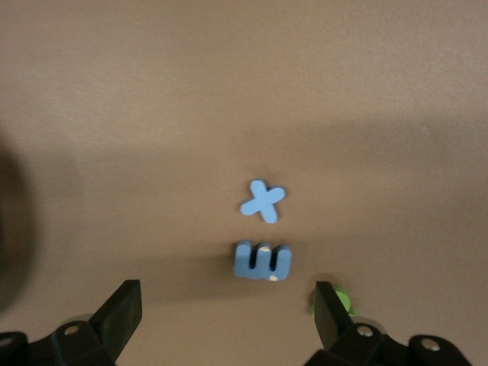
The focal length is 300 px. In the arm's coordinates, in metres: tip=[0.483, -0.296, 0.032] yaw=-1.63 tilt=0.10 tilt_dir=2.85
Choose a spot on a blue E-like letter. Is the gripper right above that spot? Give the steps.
Blue E-like letter: at (261, 260)
Spot straight below the gripper: (231, 271)
Offset right in the image ≈ 0.021 m
Offset up in the image ≈ 0.007 m
Image right, in the arm's axes = (cos(yaw), sin(yaw)) = (cos(-1.63), sin(-1.63)) = (-0.059, -0.998)
Image up, in the arm's axes = (-sin(yaw), cos(yaw)) = (0.998, -0.059)
Move = offset right · image right + offset up · image up = 0.021 · (-0.059, -0.998) + 0.007 · (0.998, -0.059) = (0.006, -0.021) m
Goal = tip + move = (0.483, -0.296) + (0.006, -0.021) = (0.489, -0.317) m
Length of the move = √(0.006² + (-0.021)²) = 0.022 m
Lined up (within 0.02 m)? 0.022 ≥ 0.02, so no
